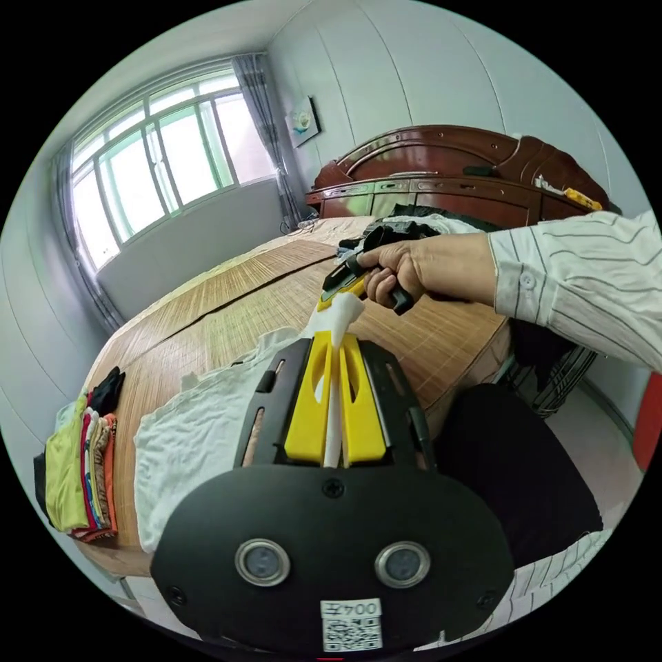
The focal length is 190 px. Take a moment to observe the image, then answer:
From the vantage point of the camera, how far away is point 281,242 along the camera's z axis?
8.794 ft

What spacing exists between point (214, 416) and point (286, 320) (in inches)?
24.79

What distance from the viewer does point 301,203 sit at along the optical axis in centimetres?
383.0

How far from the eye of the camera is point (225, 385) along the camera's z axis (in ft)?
2.47

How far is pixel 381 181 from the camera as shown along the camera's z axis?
187.5cm

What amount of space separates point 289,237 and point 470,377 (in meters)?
3.02

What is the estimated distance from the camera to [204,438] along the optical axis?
1.875 feet

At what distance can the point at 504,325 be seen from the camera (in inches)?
27.65

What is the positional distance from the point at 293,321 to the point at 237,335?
1.160ft

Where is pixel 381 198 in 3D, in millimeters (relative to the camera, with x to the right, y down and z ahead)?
(596, -1694, 1973)

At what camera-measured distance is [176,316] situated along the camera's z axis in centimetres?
156.1

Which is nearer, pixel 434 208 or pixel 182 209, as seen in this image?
pixel 434 208

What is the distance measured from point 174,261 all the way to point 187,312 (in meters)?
2.54

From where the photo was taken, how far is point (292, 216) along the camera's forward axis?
3821 millimetres

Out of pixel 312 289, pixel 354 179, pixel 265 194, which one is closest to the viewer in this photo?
pixel 312 289

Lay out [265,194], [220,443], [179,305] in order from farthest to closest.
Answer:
[265,194]
[179,305]
[220,443]

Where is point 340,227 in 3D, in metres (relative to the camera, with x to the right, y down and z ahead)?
(0.112, -1.474, 2.381)

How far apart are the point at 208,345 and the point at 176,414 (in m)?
0.50

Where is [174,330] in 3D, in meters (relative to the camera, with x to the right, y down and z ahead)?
(-1.355, -0.059, 1.336)

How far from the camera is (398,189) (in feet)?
5.71

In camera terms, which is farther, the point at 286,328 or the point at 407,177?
the point at 407,177

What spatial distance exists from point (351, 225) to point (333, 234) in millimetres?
260

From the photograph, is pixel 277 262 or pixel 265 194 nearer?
pixel 277 262
